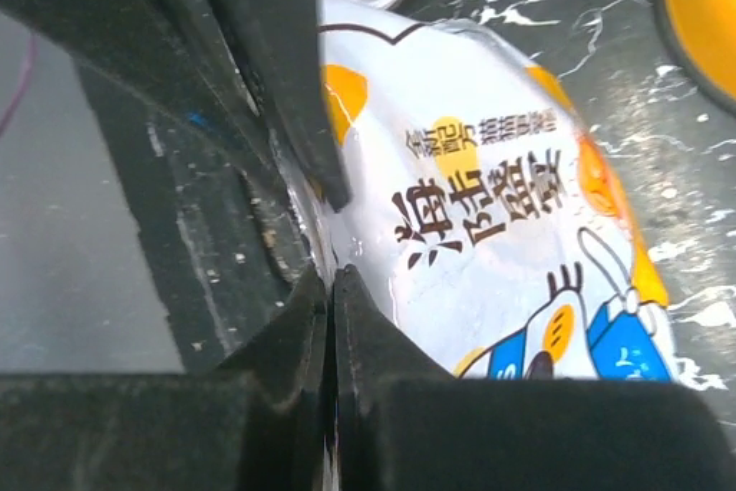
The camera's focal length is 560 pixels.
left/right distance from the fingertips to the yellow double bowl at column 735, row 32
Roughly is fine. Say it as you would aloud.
two hundred eighteen millimetres to the right
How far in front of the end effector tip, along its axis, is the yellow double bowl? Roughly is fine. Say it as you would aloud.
one hundred eighty-seven millimetres
